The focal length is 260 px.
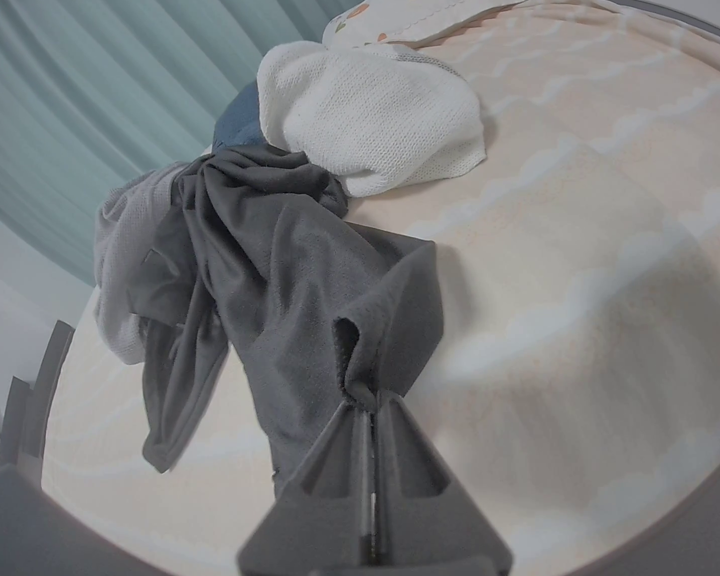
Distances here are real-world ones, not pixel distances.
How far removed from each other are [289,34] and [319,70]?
1.244 meters

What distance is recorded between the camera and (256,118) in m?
0.195

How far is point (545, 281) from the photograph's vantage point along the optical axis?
99 millimetres

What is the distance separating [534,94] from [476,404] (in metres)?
0.228

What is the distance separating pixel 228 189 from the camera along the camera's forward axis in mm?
145

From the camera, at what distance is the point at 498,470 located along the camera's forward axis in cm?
7.9

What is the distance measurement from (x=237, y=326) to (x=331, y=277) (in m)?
0.070

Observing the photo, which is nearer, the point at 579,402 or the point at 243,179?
the point at 579,402

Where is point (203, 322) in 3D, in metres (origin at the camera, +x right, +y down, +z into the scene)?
(-0.125, 0.030, 0.190)

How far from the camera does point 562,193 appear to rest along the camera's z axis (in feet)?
0.361

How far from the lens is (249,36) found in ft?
2.598

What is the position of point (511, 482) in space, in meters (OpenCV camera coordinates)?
(0.054, 0.072, 0.074)

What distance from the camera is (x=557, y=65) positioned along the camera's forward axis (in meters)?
0.152

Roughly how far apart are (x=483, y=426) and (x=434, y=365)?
0.107 ft

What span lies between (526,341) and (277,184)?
0.519ft

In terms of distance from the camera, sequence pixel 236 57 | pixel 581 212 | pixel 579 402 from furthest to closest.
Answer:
pixel 236 57 > pixel 581 212 > pixel 579 402

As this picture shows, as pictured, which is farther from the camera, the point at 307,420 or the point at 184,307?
the point at 184,307

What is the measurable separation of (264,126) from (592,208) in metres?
0.204

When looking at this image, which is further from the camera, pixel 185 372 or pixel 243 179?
pixel 185 372

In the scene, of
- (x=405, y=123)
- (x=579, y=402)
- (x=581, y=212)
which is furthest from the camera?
(x=405, y=123)

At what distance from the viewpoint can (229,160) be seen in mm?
156

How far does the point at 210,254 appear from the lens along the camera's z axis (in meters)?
0.161

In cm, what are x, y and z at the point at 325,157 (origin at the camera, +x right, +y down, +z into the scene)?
(-2.4, -8.5, 15.9)
